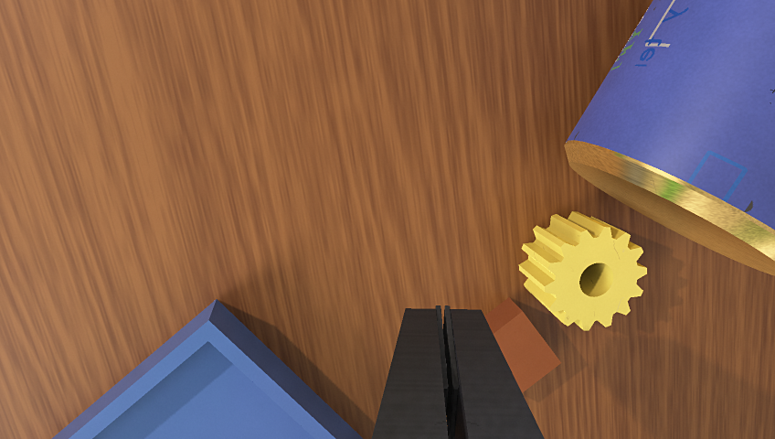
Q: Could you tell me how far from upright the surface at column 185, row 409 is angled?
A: 90 deg
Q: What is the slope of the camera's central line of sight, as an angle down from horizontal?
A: 73 deg
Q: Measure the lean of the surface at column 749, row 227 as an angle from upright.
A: 44 deg
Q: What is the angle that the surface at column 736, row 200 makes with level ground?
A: 24 deg
